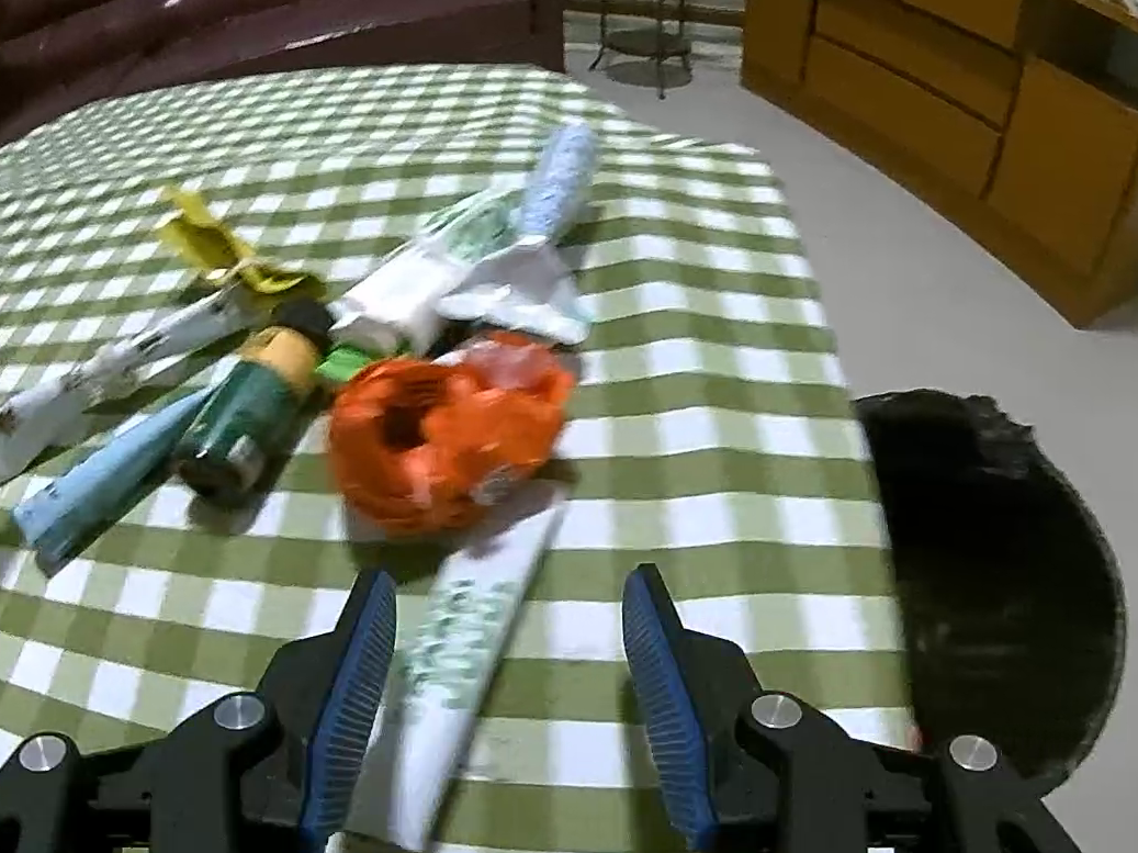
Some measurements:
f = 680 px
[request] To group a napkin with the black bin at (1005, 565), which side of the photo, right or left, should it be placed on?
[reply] right
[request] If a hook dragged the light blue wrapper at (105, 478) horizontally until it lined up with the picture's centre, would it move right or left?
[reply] right
